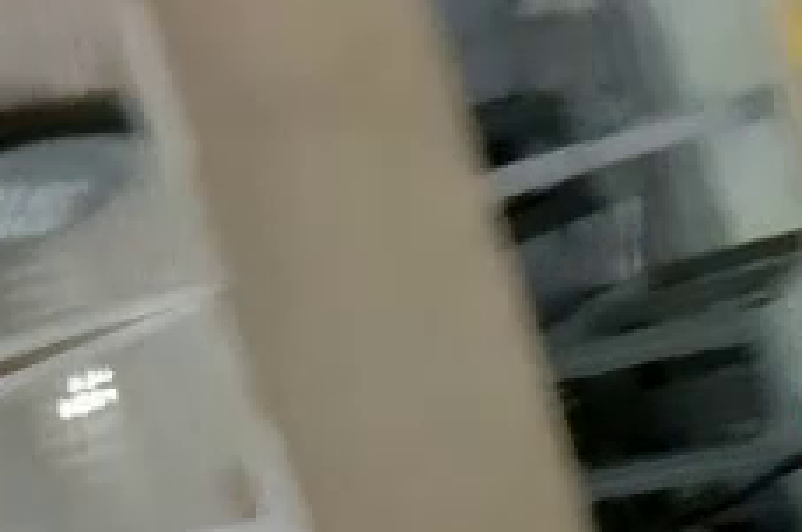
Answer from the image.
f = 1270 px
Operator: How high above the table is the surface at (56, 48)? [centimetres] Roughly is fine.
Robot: 3 centimeters
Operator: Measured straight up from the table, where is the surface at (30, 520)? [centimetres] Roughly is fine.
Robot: 0 centimeters
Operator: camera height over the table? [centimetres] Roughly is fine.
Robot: 45 centimeters
